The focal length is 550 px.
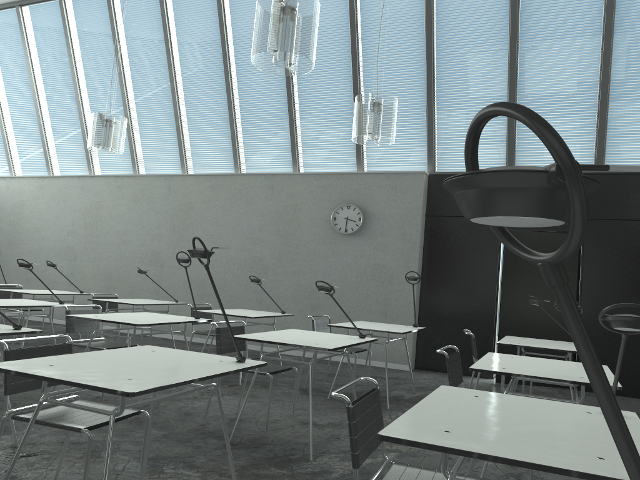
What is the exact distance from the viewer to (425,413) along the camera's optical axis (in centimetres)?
176

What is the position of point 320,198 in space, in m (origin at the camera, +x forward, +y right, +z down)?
(7.64, 0.01, -0.57)

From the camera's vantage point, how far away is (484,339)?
22.3ft

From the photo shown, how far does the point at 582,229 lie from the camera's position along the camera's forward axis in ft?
1.27

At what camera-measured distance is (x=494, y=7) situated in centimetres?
661

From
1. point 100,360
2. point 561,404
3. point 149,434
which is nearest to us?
point 561,404

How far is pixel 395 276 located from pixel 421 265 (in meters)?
0.39

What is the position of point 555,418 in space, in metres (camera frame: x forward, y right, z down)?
(1.82, 0.78, 0.59)

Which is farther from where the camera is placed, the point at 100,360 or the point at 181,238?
the point at 181,238

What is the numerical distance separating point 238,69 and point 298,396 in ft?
16.7

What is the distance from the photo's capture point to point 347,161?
25.3 ft

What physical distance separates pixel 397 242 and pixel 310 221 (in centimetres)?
126

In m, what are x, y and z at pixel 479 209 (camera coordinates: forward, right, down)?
(0.43, 0.12, -0.02)

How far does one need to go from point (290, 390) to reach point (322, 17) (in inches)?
195

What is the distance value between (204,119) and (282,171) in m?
1.54

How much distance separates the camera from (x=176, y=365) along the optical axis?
2.28m

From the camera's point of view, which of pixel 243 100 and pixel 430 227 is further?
pixel 243 100

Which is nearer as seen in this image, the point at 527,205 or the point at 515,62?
the point at 527,205

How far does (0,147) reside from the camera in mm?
10389

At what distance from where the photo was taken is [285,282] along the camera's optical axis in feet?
25.3

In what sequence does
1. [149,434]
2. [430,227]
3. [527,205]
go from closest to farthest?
[527,205], [149,434], [430,227]

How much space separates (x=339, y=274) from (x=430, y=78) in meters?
2.78

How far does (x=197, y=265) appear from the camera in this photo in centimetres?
831
